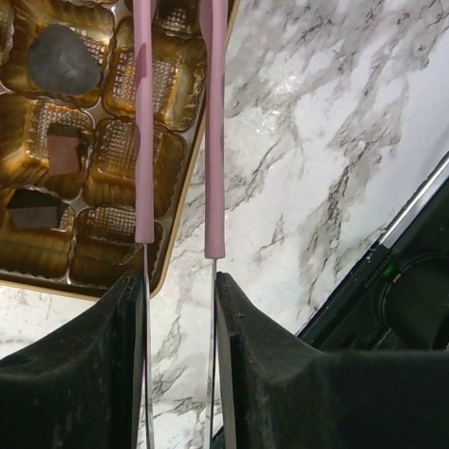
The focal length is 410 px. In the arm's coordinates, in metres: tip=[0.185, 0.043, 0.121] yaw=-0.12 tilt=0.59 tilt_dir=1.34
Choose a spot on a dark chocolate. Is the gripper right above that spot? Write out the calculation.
Dark chocolate: at (64, 65)
Going straight down, the gripper lands at: (178, 237)
Gap right in the picture: about -0.052 m
Gap up in the picture: about 0.080 m
Picture right, in the arm's axes = (cos(yaw), sin(yaw)) = (cos(-0.12), sin(-0.12)) = (0.993, -0.120)
Picture up, in the arm's axes = (-sin(yaw), cos(yaw)) = (0.120, 0.993)
Move = gap right * picture right + gap up * picture up = -0.052 * (0.993, -0.120) + 0.080 * (0.120, 0.993) = (-0.042, 0.086) m
Target = tip + move = (0.185, 0.043) + (-0.042, 0.086) = (0.143, 0.129) m
Length of the move = sqrt((-0.042)^2 + 0.086^2) = 0.096 m
Lined up (within 0.02 m)? 0.096 >= 0.02, so no
